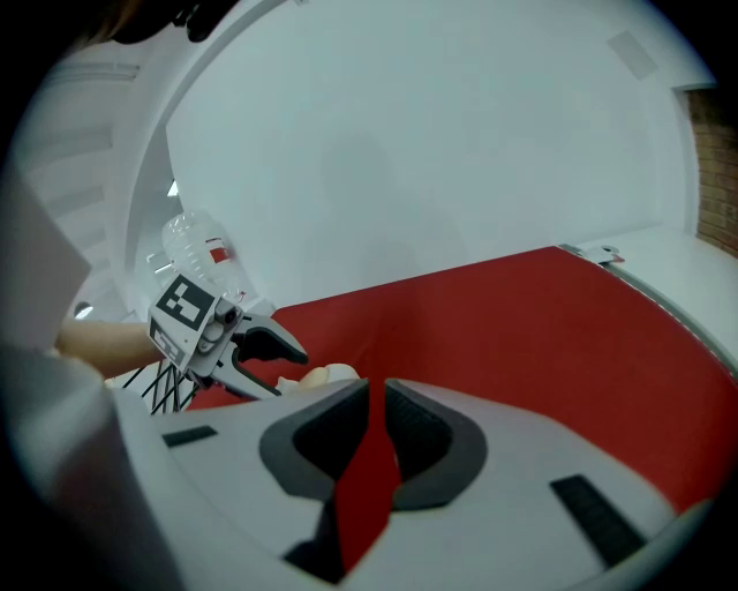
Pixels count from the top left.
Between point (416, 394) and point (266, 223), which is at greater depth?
point (266, 223)
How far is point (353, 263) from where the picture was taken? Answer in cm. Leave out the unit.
58.5
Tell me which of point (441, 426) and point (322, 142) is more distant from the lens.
point (322, 142)
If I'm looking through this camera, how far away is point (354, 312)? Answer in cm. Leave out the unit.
49.6
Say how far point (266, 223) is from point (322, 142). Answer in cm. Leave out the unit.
34.4
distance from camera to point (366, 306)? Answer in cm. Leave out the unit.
50.1
